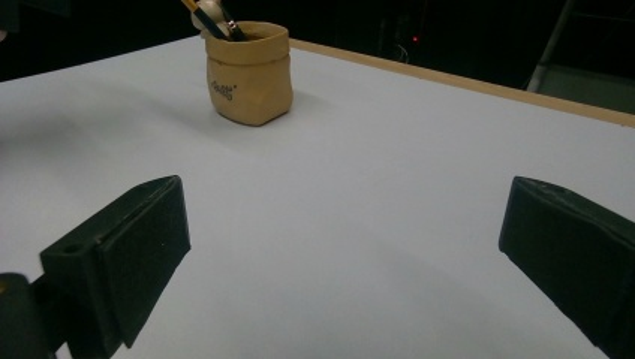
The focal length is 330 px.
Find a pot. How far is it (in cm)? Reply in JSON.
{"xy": [249, 71], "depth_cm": 27.6}
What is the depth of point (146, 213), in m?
0.071
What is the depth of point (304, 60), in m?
0.466
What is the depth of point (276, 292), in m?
0.166
